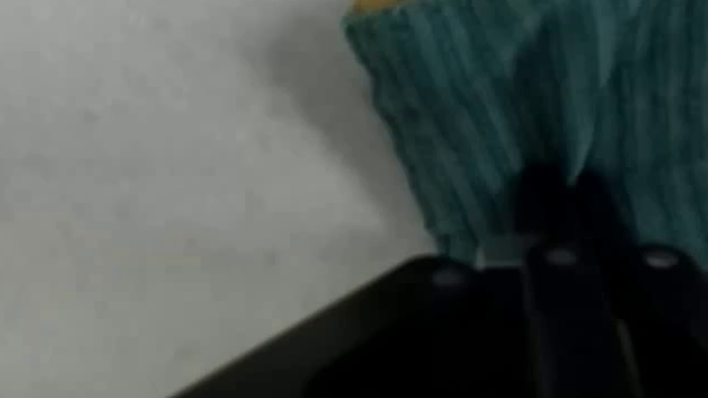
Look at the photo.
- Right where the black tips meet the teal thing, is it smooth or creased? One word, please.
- Creased
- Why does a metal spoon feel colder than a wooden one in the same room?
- Metal conducts heat away from your hand faster than wood does.
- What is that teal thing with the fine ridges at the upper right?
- It looks like a piece of ribbed cloth.
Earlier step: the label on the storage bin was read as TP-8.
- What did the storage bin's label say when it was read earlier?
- It said TP-8.
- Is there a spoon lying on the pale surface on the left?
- No, there is no spoon on the pale surface.
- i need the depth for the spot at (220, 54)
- Roughly 17.2 cm
